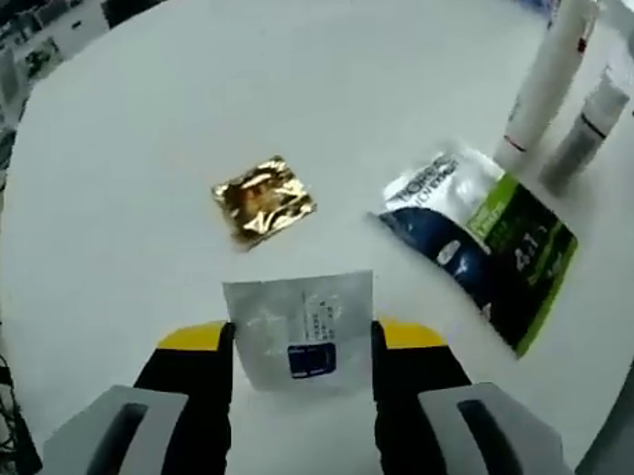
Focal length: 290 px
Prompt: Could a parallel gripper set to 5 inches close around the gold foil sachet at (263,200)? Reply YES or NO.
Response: YES

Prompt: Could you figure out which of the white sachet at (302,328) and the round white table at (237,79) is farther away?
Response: the round white table

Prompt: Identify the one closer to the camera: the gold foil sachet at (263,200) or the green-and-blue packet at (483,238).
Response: the green-and-blue packet

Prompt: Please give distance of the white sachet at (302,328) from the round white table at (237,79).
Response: approximately 11.5 inches

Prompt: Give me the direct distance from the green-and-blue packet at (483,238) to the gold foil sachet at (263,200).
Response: approximately 6.6 inches

